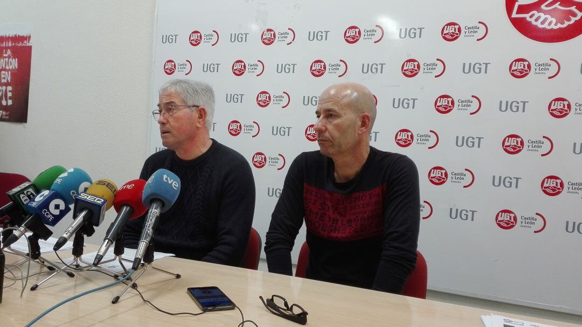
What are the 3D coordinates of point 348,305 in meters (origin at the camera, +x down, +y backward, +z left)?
(0.40, -1.14, -0.16)

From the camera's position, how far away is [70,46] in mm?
3285

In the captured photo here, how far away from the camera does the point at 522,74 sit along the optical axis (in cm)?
212

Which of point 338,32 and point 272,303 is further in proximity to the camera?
point 338,32

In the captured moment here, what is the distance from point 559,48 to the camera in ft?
6.78

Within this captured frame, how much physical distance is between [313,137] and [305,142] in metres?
0.07

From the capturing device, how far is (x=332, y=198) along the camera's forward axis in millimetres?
1758

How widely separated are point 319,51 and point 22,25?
105 inches

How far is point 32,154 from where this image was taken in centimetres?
341

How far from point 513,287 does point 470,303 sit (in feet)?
0.78

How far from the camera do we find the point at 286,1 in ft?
8.52

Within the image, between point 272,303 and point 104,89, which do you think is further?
point 104,89

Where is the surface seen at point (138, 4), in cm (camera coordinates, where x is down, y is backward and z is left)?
(-121, -305, 115)

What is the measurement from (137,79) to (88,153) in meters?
0.74

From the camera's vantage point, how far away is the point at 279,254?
1725 mm

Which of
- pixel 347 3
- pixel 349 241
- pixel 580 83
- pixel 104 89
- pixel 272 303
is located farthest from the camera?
pixel 104 89

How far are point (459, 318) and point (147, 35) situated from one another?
283 centimetres

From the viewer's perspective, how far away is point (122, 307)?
3.36ft

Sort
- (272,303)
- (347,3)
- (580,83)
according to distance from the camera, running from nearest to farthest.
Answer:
(272,303) < (580,83) < (347,3)

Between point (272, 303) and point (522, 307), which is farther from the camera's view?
point (522, 307)

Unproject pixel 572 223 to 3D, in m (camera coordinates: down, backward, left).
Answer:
(0.30, -2.05, -1.43)

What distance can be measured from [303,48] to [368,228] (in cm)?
135

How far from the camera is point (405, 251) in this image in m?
1.54
